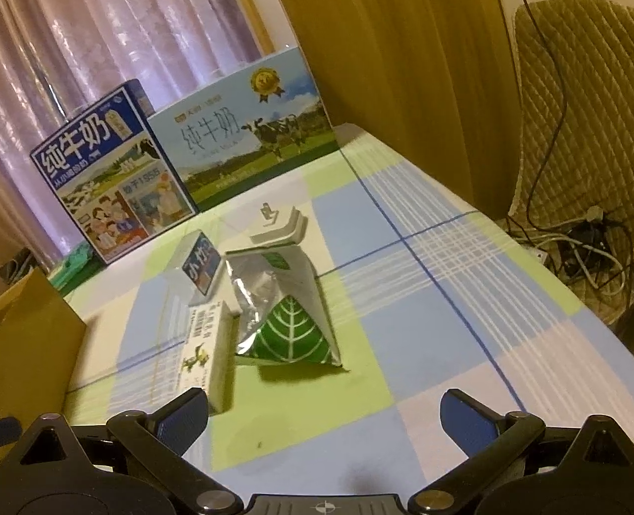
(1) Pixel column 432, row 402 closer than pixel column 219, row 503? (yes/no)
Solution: No
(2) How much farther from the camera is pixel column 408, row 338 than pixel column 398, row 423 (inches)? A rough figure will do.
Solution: Around 2 in
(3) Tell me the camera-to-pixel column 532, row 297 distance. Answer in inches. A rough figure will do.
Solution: Around 10 in
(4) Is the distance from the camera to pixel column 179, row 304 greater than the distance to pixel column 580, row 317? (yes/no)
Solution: Yes
